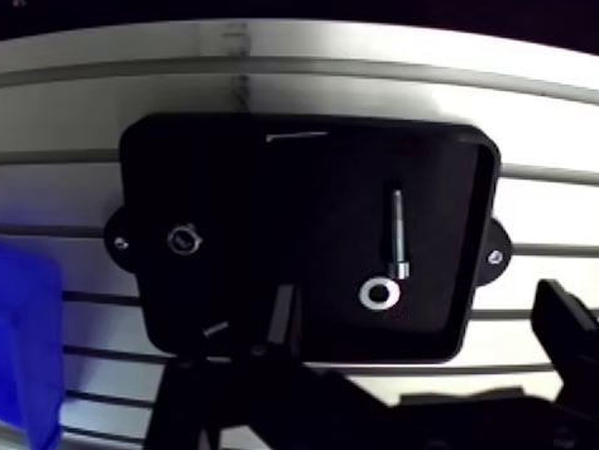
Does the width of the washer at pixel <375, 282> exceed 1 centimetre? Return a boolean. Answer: True
